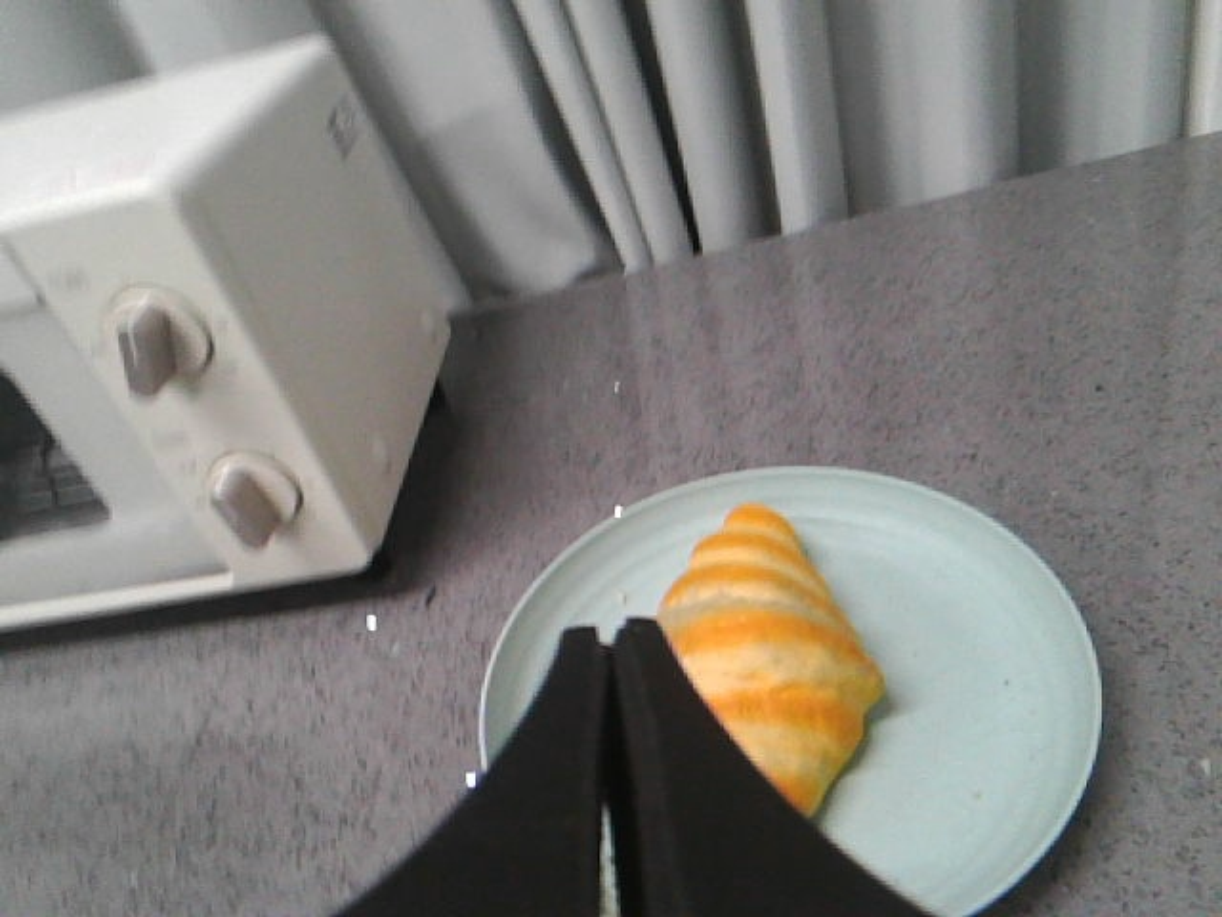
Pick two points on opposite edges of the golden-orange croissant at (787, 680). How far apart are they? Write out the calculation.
Physical size ~ 9.6 cm
Edges: (702, 539), (841, 768)
Size in pixels = sqrt((841 - 702)**2 + (768 - 539)**2) = 268 px
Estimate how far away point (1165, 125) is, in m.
0.619
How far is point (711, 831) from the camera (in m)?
0.070
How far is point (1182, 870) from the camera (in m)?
0.259
